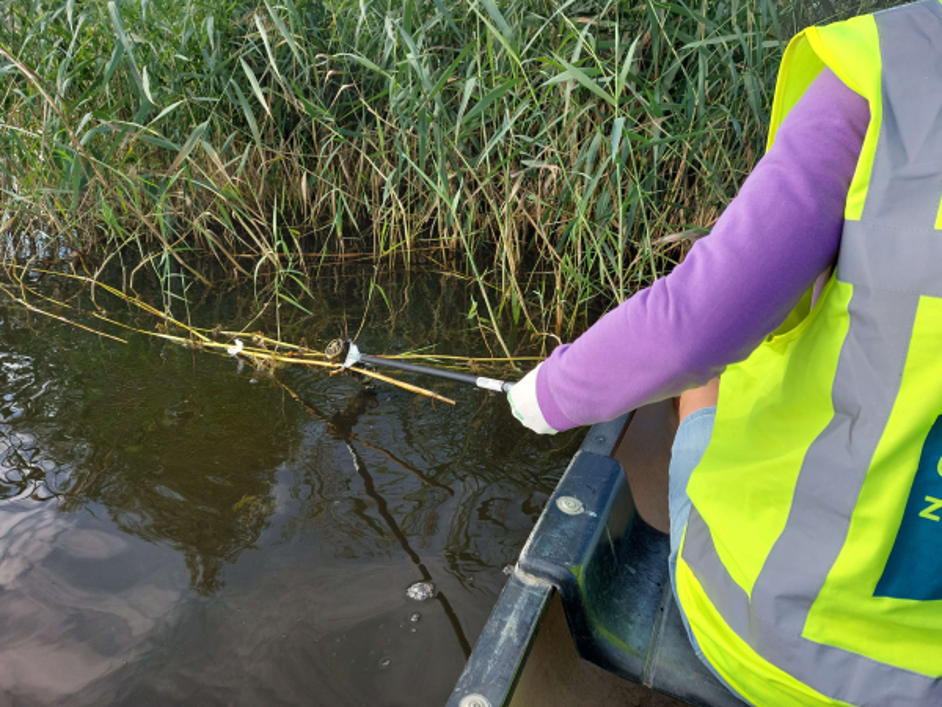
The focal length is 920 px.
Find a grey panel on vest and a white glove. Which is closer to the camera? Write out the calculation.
Grey panel on vest: pixel (837, 456), depth ≈ 94.4 cm
White glove: pixel (528, 404), depth ≈ 120.6 cm
Depths: 94.4 < 120.6
Closer to the camera: grey panel on vest
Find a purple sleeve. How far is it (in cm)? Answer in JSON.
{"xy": [722, 274], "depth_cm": 93.1}
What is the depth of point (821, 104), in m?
0.932
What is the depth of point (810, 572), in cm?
97.1
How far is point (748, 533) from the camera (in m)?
1.058
